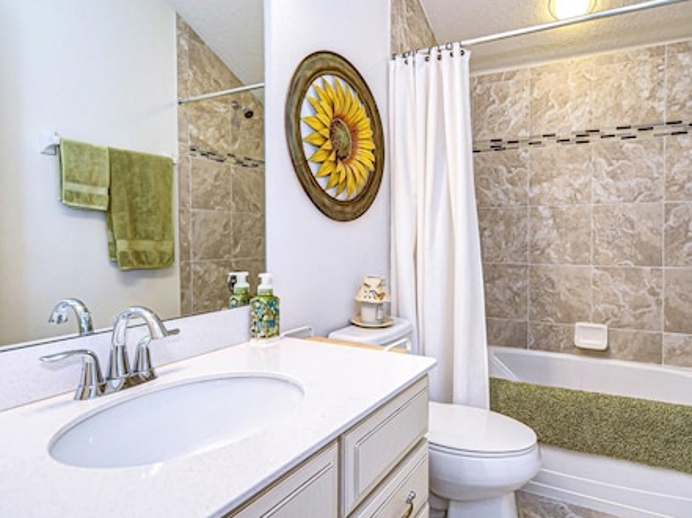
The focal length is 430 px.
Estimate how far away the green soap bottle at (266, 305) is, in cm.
128.5
